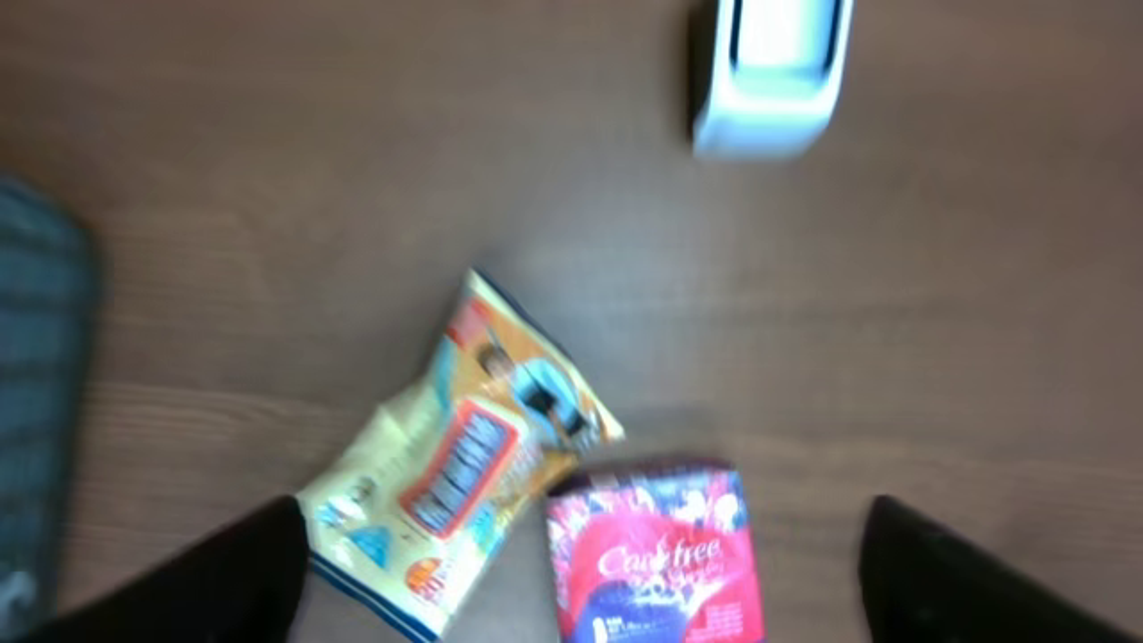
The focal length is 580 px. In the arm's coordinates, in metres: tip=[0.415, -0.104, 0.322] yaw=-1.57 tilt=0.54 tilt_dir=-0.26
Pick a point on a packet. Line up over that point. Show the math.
Packet: pixel (477, 438)
Going straight down, the gripper lands at: (503, 404)
Error right in the image ≈ -0.016 m
Error up in the image ≈ -0.022 m
Image right, in the arm's axes = (cos(yaw), sin(yaw)) = (cos(-1.57), sin(-1.57)) = (0.001, -1.000)
Image up, in the arm's axes = (-sin(yaw), cos(yaw)) = (1.000, 0.001)
Move = error right × image right + error up × image up = -0.016 × (0.001, -1.000) + (-0.022) × (1.000, 0.001) = (-0.022, 0.016) m
Goal = tip + move = (0.415, -0.104) + (-0.022, 0.016) = (0.393, -0.088) m
Length of the move = √((-0.022)² + 0.016²) = 0.027 m
Lined up already (within 0.02 m)? 0.027 ≥ 0.02, so no
